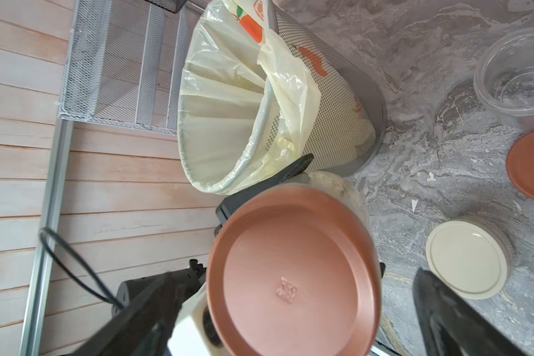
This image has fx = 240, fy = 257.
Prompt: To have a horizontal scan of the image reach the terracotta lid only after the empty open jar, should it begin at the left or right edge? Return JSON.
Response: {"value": "right"}

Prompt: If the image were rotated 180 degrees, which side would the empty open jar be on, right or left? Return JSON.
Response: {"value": "left"}

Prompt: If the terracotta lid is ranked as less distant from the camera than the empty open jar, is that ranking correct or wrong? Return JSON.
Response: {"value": "correct"}

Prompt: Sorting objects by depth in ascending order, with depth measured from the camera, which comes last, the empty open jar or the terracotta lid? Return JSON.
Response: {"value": "the empty open jar"}

